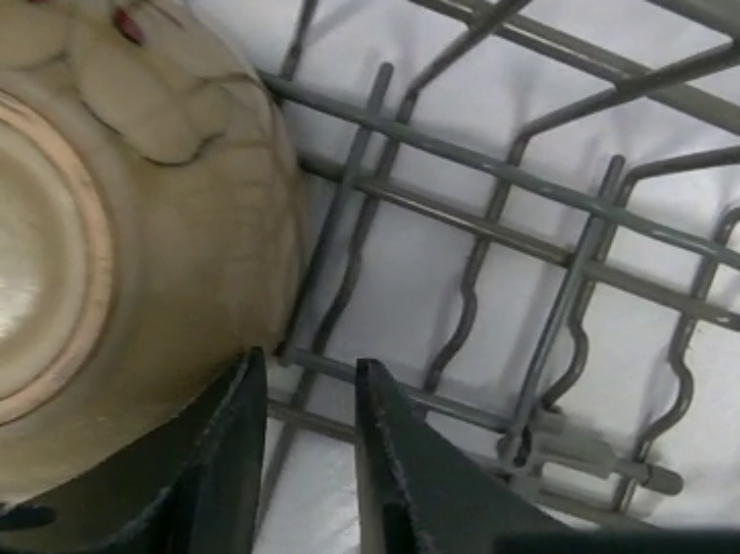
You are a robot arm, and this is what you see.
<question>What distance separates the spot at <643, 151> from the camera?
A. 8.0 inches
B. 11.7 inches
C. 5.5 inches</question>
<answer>A</answer>
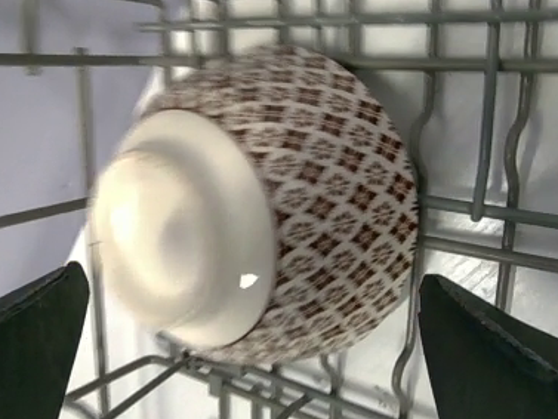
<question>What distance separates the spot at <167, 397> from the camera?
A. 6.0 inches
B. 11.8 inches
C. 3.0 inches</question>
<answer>B</answer>
